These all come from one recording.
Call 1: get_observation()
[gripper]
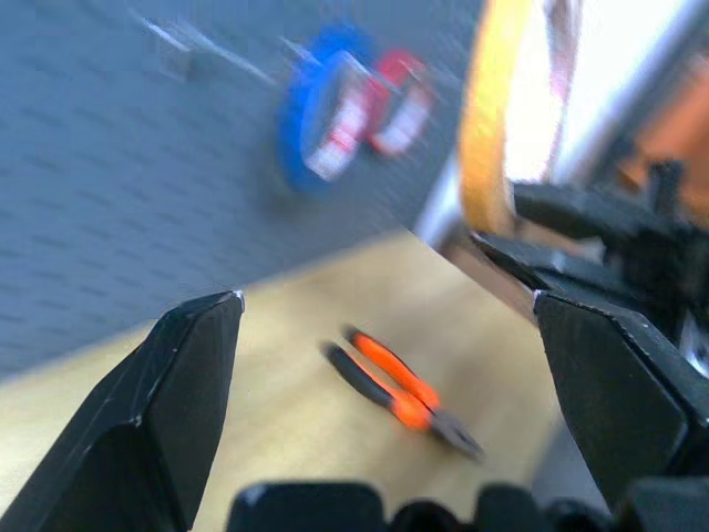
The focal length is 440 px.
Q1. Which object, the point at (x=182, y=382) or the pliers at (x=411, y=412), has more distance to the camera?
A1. The pliers at (x=411, y=412)

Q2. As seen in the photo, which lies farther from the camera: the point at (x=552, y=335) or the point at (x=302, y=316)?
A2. The point at (x=302, y=316)

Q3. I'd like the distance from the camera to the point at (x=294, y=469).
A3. 11.3 in

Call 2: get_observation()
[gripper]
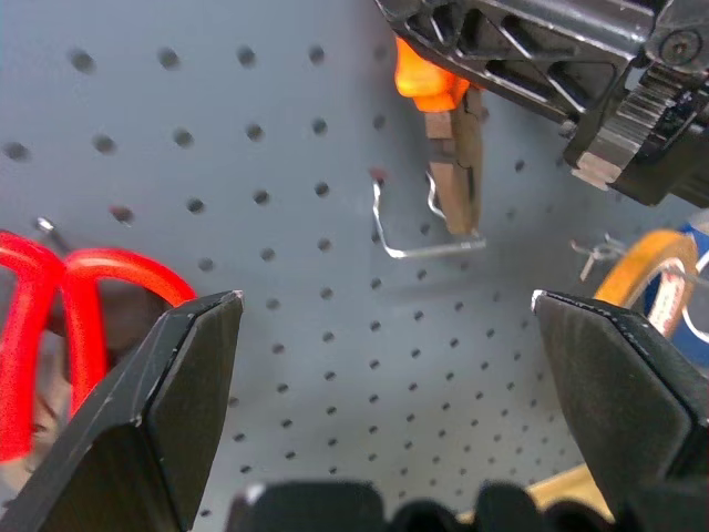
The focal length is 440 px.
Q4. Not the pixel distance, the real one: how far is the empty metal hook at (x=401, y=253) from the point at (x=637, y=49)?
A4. 5.6 in

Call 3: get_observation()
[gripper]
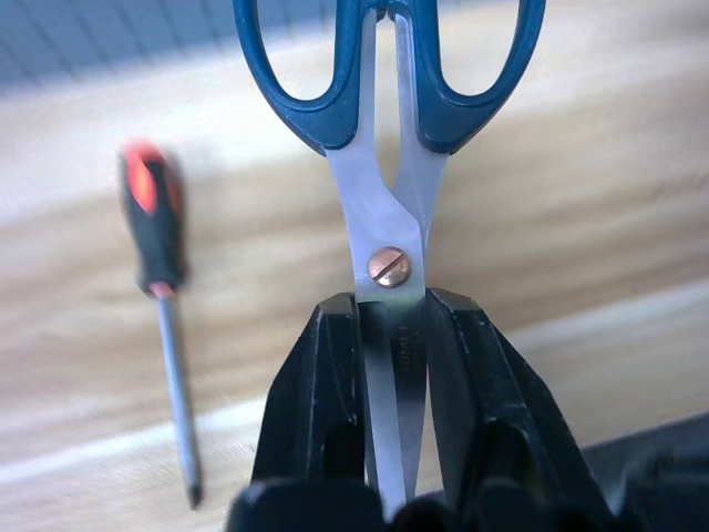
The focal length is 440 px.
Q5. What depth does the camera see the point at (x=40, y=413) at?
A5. 7.2 in

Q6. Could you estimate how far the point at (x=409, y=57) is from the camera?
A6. 3.8 in

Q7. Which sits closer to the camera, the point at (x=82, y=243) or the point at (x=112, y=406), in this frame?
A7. The point at (x=112, y=406)

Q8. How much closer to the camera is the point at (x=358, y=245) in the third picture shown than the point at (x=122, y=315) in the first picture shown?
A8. 8.8 in

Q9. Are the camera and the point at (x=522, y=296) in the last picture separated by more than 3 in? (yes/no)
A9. Yes

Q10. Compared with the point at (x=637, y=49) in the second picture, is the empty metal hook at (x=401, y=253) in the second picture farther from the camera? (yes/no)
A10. Yes

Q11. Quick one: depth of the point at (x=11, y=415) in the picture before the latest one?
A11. 5.6 in

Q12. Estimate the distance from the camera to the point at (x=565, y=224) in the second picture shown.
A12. 9.9 in

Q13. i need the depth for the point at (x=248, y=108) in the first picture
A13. 11.7 in

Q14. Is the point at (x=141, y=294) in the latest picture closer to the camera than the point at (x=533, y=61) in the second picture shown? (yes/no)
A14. No

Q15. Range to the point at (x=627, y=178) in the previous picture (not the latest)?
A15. 4.4 in

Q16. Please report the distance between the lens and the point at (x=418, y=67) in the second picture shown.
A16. 5.1 in

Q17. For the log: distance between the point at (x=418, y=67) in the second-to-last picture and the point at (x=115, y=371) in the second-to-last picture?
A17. 4.4 in

